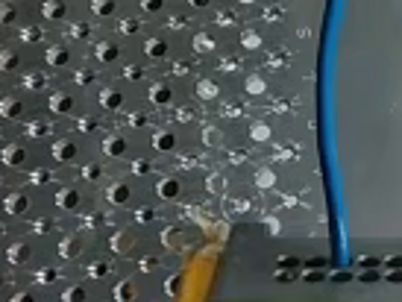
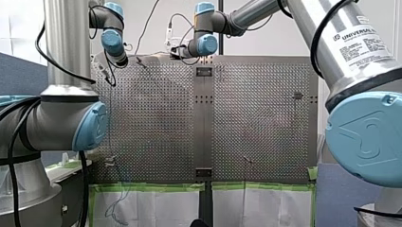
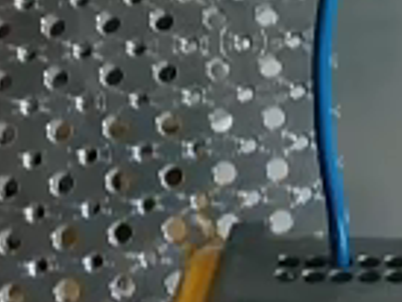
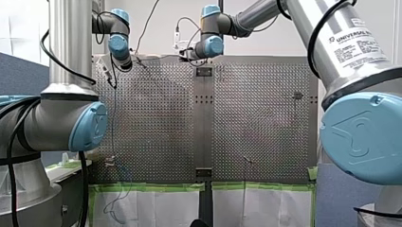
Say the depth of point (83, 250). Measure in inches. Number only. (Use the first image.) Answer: 14.5
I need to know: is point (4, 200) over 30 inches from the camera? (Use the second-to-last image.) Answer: No
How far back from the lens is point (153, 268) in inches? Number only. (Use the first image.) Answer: 14.5
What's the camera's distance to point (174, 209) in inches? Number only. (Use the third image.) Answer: 13.3
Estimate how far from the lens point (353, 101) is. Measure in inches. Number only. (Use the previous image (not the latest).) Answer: 13.1
